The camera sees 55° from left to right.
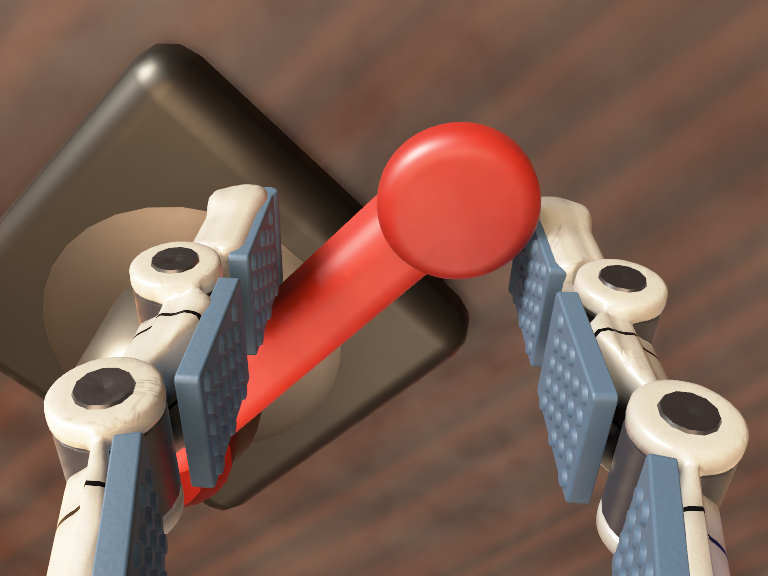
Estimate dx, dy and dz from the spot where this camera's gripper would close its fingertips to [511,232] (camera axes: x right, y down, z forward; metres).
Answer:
(0.021, -0.009, -0.007)

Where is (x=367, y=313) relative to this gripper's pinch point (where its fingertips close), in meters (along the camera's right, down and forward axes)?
(-0.006, 0.006, 0.009)

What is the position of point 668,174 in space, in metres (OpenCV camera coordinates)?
(0.082, -0.033, 0.212)

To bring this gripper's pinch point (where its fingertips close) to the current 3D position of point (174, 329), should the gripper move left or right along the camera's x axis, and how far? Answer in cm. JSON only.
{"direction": "left", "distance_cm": 3.3}

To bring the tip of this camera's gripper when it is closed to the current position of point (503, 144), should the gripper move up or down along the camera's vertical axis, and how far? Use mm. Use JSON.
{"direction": "up", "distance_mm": 24}

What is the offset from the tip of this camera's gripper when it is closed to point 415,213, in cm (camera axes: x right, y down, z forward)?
(0.3, -1.3, -0.9)

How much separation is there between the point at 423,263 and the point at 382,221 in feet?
0.037

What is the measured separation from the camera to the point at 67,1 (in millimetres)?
191

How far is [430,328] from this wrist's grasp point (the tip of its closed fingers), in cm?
8.7

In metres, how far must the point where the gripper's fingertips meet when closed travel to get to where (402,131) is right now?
0.081

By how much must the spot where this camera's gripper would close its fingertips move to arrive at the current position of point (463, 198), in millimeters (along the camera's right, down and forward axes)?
(12, -15, -11)

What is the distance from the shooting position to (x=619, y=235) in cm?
22.4

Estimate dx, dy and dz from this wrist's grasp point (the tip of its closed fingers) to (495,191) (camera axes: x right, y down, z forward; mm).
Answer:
(17, -16, -12)

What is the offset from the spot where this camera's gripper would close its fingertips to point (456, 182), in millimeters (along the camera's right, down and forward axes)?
(10, -18, -12)

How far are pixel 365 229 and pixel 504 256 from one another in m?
0.027

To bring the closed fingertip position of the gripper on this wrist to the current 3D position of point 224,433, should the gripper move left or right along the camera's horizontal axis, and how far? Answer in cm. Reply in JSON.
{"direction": "left", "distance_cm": 2.7}

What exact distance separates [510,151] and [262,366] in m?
0.069

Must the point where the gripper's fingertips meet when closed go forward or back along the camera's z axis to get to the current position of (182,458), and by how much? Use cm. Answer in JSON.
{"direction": "forward", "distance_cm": 3.3}

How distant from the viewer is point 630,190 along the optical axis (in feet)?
0.706

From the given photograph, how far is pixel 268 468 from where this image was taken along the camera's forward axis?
0.260 m
